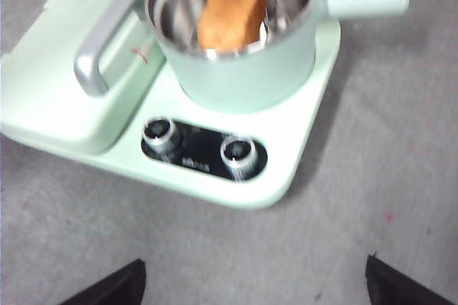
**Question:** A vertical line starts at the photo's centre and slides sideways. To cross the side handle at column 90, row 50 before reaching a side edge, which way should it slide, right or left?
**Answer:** Left

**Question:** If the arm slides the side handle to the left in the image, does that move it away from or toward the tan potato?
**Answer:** Away from

